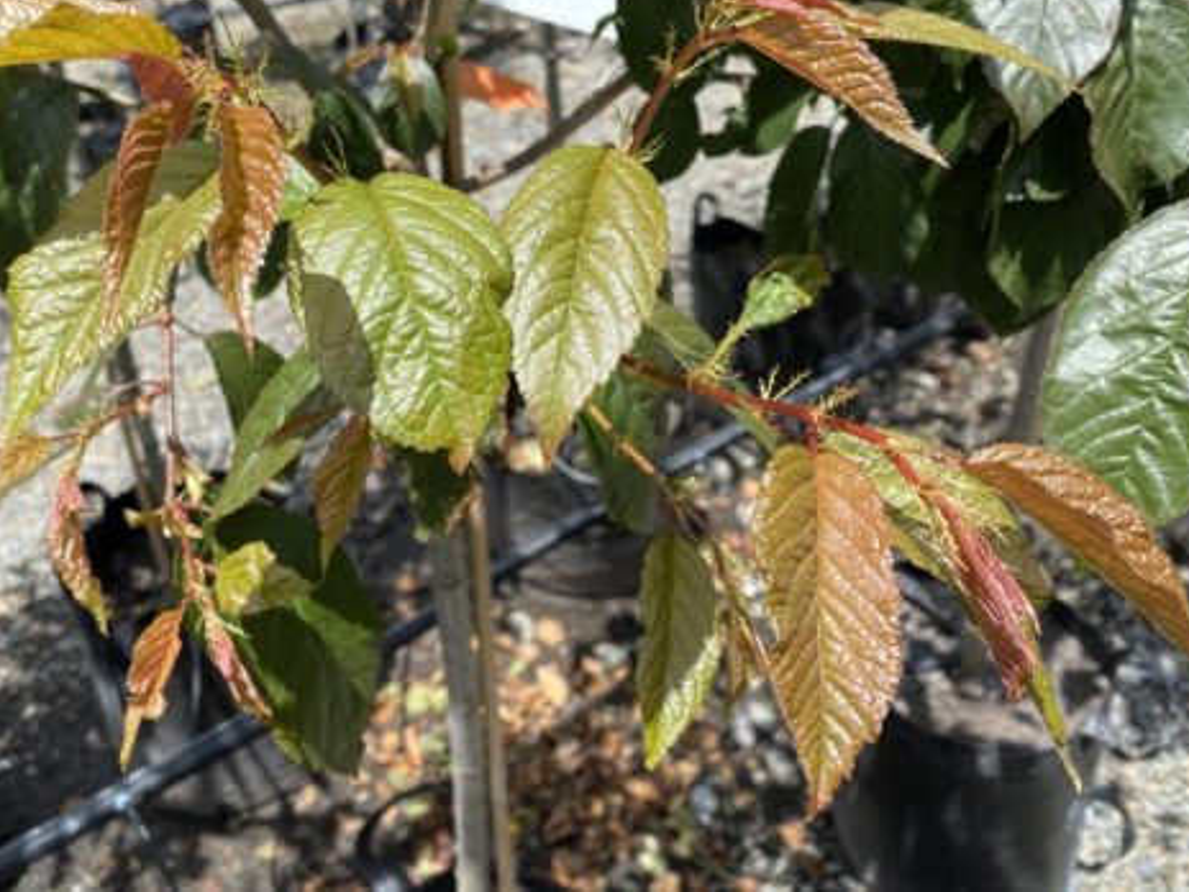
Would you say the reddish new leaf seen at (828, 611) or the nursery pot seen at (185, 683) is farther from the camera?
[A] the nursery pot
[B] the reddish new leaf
[A]
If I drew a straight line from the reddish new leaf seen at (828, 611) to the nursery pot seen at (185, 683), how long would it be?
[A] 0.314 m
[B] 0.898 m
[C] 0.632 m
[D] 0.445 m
[B]
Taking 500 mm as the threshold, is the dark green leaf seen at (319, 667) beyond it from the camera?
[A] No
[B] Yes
[B]
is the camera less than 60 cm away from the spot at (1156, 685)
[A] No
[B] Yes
[A]
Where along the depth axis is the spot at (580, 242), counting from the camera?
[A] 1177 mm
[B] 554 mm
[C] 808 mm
[B]
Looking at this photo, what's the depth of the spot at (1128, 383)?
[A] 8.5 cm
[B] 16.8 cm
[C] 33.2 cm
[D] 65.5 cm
[D]
